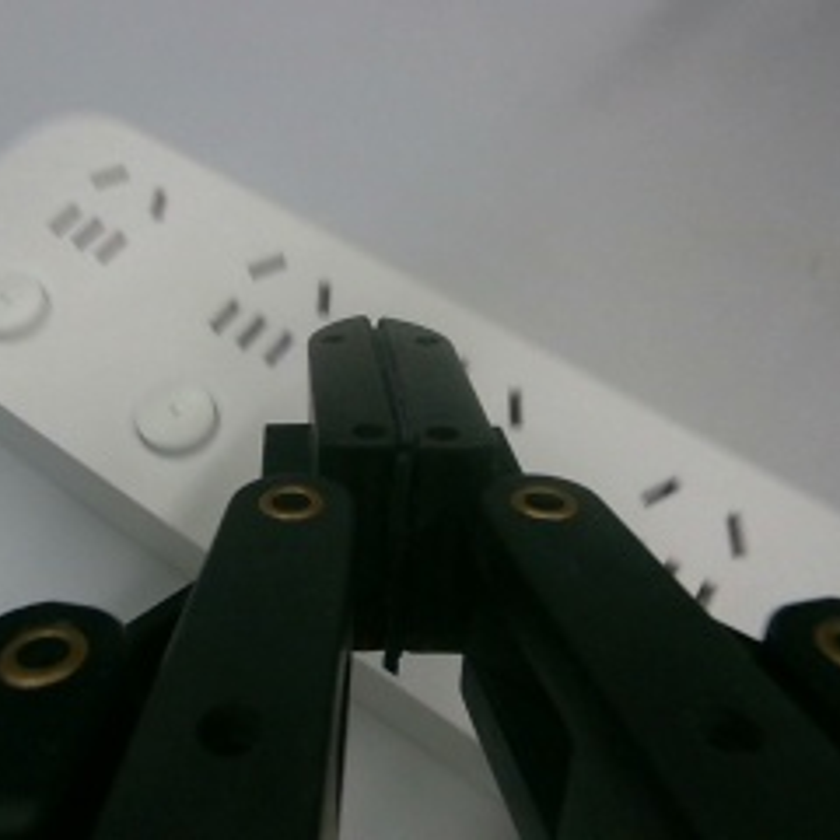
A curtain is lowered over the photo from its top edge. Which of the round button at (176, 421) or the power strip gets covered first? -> the power strip
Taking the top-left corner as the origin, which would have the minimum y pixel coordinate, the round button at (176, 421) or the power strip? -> the power strip
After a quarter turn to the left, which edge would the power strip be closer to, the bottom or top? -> bottom
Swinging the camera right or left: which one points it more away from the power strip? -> right
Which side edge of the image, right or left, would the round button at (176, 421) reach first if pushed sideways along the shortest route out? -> left
